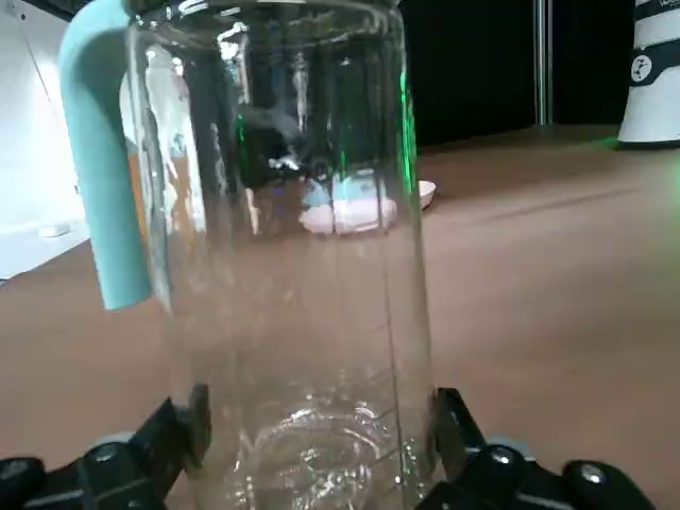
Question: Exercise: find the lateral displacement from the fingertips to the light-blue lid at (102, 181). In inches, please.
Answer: That's 3 inches to the left.

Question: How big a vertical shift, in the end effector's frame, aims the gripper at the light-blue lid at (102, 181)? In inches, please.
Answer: About 3 inches up.

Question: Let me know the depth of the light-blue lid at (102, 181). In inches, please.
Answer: Close to 6 inches.

